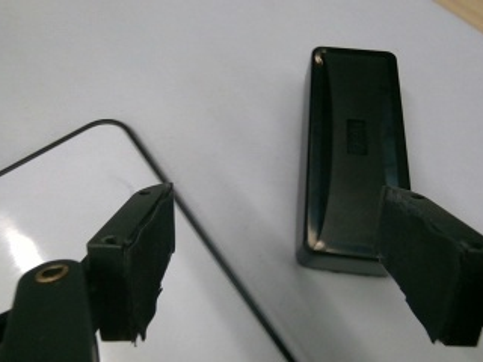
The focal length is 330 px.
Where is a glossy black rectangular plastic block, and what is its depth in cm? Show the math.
Location: (356, 156)
Endpoints: (307, 158), (406, 165)
Size in the image = √((406 − 307)² + (165 − 158)²) = 99 px
True size ≈ 4.8 cm
Distance = focal length × true size ÷ size in the image = 330 × 4.8 ÷ 99 = 16.0 cm
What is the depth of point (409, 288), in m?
0.082
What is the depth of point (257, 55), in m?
0.228
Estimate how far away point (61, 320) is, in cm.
5.2
